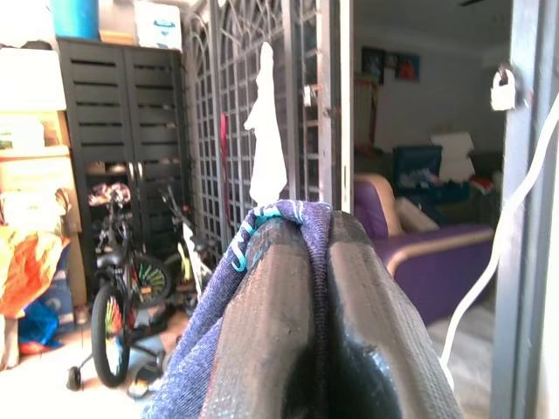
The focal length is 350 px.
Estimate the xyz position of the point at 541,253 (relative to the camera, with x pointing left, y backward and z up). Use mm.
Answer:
(-538, -722, -99)

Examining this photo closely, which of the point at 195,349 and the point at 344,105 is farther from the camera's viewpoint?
the point at 344,105

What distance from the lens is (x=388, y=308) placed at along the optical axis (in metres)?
0.061

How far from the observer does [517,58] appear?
0.696 metres

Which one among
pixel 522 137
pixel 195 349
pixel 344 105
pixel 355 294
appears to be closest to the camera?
pixel 355 294

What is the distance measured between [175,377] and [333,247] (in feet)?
0.158

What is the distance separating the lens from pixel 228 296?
92 mm

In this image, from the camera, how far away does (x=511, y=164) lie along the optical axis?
72.6 cm

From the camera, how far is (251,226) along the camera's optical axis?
0.306 ft

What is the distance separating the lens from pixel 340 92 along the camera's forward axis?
129.8cm

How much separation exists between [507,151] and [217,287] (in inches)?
31.96

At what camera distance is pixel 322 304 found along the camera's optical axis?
2.76 inches

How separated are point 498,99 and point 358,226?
0.818m

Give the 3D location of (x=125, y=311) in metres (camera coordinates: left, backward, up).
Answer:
(0.709, -1.626, -0.488)

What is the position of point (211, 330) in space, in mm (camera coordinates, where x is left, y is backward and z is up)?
(17, -87, -31)

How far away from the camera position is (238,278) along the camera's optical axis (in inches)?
3.61

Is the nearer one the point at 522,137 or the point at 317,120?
the point at 522,137

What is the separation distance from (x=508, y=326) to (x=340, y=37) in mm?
1032

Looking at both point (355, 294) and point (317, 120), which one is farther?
point (317, 120)

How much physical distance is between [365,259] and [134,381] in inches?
67.34

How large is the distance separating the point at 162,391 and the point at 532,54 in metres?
0.838

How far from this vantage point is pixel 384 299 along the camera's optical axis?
0.203 ft

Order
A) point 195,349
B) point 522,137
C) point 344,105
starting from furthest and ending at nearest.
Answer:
point 344,105
point 522,137
point 195,349
